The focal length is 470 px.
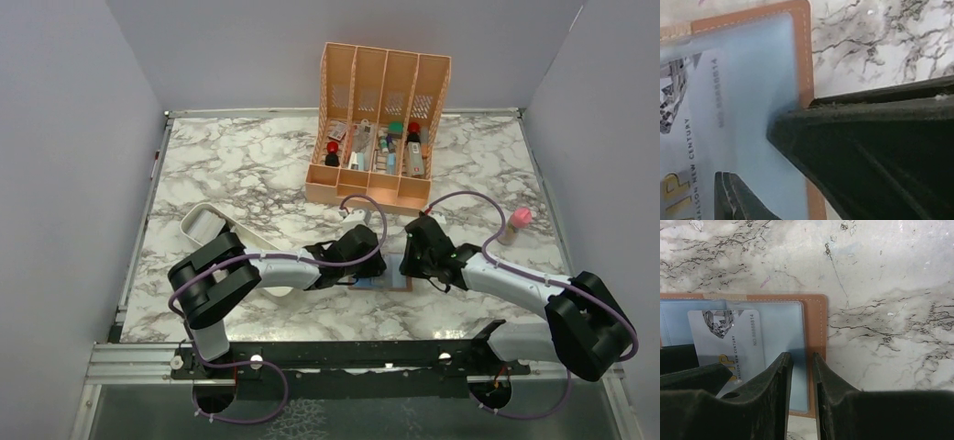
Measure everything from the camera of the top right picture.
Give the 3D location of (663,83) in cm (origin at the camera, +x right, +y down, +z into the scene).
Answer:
(-4.5, -0.8, 14.4)

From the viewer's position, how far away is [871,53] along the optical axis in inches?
9.27

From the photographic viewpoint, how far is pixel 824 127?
16.7 cm

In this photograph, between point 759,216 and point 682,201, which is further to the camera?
point 682,201

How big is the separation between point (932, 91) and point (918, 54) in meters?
0.10

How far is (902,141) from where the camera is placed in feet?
0.50

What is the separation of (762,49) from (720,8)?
2.2 centimetres

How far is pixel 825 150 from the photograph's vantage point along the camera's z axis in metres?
0.17

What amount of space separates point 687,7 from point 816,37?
65mm

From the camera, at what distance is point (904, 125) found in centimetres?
15.0

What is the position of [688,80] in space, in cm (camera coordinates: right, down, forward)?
(-3.9, -1.0, 15.2)

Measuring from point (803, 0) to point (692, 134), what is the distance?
0.08m

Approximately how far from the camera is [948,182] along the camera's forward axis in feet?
0.48

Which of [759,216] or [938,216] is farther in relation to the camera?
[938,216]

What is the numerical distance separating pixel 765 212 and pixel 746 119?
0.07 m

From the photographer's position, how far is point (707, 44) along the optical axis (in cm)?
16.0

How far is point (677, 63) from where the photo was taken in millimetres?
148

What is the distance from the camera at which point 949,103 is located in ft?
0.46

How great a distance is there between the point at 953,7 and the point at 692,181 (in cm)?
18.3

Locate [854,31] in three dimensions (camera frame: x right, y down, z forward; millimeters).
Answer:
(20, -35, 224)
